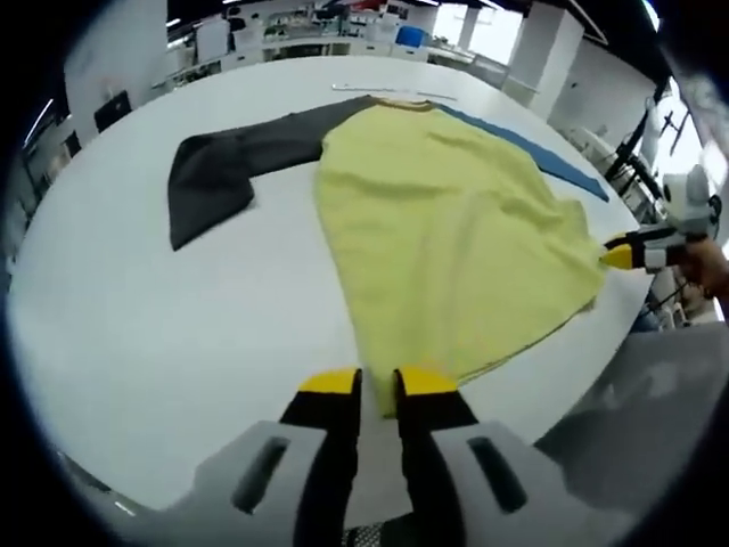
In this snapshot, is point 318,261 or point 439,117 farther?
point 439,117

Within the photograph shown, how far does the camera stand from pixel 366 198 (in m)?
0.199

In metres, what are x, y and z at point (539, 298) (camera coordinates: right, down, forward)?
(0.139, 0.026, 0.169)

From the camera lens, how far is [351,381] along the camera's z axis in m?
0.096

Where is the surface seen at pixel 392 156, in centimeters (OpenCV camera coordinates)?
(1.8, -11.9, 23.8)

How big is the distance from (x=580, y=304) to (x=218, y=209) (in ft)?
1.158

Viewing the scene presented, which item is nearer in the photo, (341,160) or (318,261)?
(318,261)

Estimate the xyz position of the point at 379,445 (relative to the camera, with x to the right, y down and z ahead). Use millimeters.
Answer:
(2, 97, 106)

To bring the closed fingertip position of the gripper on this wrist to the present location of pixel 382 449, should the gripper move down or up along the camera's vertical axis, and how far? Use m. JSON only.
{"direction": "down", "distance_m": 0.049}

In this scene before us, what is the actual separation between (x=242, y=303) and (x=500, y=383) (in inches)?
7.02

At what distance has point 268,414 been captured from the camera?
10.6cm

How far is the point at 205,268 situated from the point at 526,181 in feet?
1.228

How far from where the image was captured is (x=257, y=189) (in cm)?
19.7

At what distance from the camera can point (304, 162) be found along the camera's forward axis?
0.743 feet

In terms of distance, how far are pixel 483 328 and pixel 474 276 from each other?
41 mm

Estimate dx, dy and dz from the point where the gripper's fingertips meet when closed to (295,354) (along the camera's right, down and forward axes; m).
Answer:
(-0.044, 0.000, 0.004)

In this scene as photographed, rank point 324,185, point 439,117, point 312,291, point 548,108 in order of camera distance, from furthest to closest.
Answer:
1. point 548,108
2. point 439,117
3. point 324,185
4. point 312,291

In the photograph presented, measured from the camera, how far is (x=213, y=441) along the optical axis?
0.089 meters

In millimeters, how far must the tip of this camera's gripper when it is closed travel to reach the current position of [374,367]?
8

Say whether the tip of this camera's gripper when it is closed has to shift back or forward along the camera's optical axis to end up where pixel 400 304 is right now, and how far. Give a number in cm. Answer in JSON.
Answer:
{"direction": "forward", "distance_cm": 2.7}

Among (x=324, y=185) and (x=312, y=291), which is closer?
(x=312, y=291)

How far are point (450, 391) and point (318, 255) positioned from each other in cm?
12.2

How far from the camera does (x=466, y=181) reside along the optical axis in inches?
9.28

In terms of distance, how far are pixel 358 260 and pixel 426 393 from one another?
0.103 meters

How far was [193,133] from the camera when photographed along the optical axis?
0.262m

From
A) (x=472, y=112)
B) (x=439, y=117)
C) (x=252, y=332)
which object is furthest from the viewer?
(x=472, y=112)

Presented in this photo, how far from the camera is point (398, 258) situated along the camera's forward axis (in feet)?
0.559
